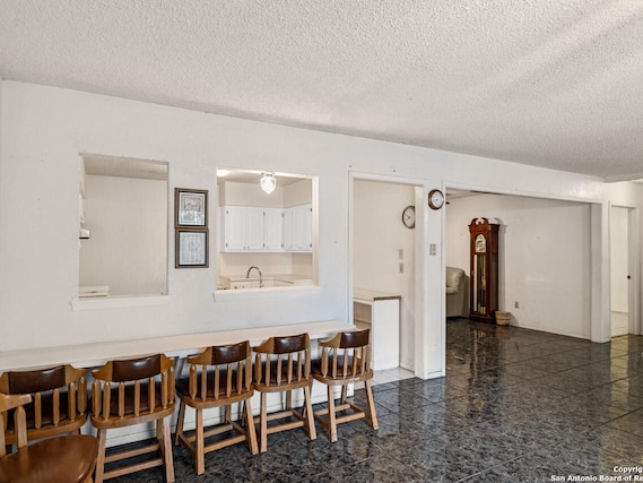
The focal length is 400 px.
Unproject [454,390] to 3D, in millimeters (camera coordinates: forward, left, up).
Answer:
(4069, -1336, -1497)

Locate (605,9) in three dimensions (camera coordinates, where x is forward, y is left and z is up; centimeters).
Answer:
(182, -126, 103)

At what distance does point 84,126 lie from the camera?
9.19 ft

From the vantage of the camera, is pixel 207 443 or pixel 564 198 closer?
pixel 207 443

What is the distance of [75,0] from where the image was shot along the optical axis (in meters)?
1.76

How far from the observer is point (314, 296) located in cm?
369

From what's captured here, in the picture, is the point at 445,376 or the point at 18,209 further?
the point at 445,376

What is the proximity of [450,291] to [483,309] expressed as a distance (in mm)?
667

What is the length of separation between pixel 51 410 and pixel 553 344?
20.6ft

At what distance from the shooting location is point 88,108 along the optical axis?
9.24ft

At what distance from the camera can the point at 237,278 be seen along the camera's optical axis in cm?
643

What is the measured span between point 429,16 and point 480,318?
269 inches

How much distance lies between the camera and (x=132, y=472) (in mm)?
2461

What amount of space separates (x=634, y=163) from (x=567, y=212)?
5.09ft

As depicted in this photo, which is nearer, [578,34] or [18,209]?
[578,34]

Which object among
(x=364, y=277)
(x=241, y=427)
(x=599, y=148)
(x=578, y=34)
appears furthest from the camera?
(x=364, y=277)

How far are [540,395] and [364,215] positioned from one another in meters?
2.85

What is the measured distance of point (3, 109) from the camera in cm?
257

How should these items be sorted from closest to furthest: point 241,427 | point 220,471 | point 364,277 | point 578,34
point 578,34, point 220,471, point 241,427, point 364,277

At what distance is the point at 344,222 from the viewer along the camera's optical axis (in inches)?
152

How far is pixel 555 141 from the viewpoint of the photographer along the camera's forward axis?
4149 millimetres

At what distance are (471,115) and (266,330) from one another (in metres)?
2.44

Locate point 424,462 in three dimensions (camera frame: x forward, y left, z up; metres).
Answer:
(2.70, -0.68, -1.47)
